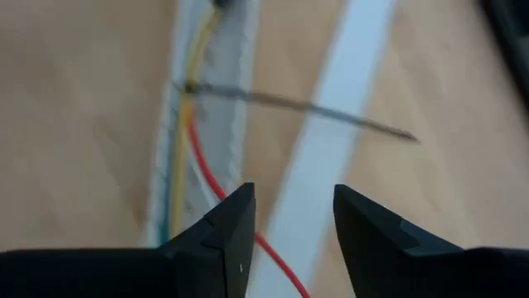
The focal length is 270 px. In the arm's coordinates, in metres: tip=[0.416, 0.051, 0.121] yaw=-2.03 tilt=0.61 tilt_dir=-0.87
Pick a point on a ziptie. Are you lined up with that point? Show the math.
Ziptie: pixel (298, 104)
Where the gripper would land, going straight down: (240, 200)
Error right in the picture ≈ 0.055 m
Error up in the picture ≈ 0.091 m
Picture right, in the arm's axes = (cos(yaw), sin(yaw)) = (cos(-2.03), sin(-2.03)) = (-0.443, -0.896)
Picture up, in the arm's axes = (-sin(yaw), cos(yaw)) = (0.896, -0.443)
Move = error right × picture right + error up × picture up = 0.055 × (-0.443, -0.896) + 0.091 × (0.896, -0.443) = (0.057, -0.090) m
Target = tip + move = (0.416, 0.051) + (0.057, -0.090) = (0.473, -0.039) m
Length of the move = √(0.057² + (-0.090)²) = 0.107 m
Lined up (within 0.02 m)? 0.107 ≥ 0.02, so no
